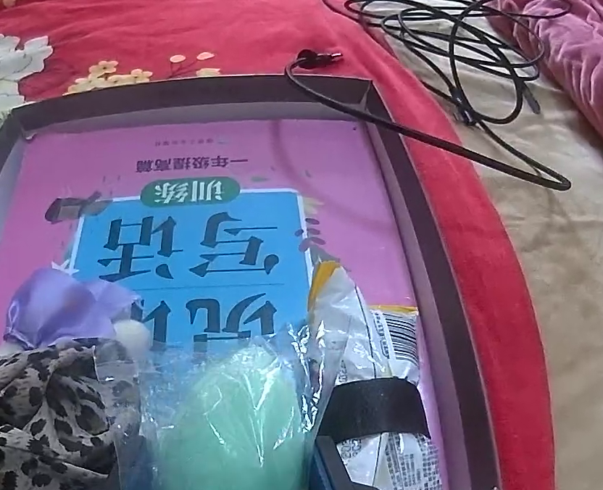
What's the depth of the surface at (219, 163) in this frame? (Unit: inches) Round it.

10

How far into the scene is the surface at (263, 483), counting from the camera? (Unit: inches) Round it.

4

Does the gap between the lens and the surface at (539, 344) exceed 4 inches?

Yes.

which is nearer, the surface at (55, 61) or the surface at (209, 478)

surface at (209, 478)

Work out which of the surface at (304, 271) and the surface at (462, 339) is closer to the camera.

surface at (462, 339)

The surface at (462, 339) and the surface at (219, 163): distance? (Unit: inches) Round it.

6

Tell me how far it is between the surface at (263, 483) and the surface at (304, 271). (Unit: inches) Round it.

5

